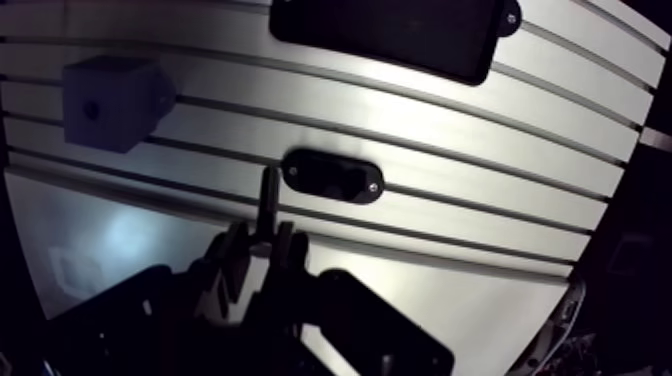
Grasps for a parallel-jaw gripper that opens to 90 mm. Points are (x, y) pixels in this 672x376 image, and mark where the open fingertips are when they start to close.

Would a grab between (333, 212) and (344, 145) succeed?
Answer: Yes

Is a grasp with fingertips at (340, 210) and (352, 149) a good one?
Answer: Yes

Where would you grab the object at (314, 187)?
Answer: [[337, 148], [340, 210]]

